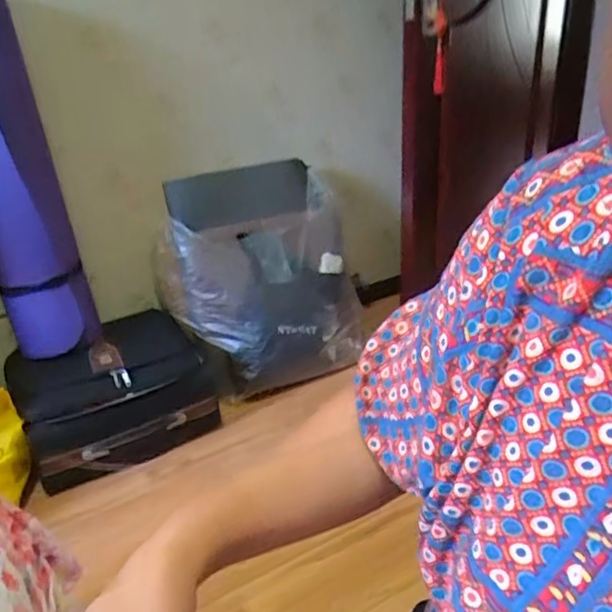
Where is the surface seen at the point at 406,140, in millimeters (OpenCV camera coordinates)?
(256, -421, 1470)

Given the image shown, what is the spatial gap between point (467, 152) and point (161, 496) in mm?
1213

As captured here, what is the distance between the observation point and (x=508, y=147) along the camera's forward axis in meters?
1.796

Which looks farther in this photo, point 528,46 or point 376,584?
point 528,46

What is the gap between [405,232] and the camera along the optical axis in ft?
5.504

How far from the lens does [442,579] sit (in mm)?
345

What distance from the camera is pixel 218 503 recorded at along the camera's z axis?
383 mm

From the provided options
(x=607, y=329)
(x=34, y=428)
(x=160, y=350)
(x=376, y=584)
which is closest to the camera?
(x=607, y=329)

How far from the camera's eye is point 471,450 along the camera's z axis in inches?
11.68

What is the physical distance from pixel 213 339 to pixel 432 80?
33.70 inches

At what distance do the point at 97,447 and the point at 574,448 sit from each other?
123.0cm

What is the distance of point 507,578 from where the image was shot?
0.273 m

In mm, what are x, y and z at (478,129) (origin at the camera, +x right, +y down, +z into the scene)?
(489, -498, 1630)

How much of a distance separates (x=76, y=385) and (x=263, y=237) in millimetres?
584

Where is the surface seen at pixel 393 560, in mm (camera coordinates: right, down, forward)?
(159, 465, 1050)

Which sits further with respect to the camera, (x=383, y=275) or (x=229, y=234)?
(x=383, y=275)

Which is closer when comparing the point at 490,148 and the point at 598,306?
the point at 598,306

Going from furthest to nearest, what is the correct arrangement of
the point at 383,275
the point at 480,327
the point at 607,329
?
the point at 383,275 → the point at 480,327 → the point at 607,329

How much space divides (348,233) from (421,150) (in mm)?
422

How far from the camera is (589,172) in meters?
0.259

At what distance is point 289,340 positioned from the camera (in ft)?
5.084

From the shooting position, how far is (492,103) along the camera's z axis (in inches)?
63.62

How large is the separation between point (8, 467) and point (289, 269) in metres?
0.809
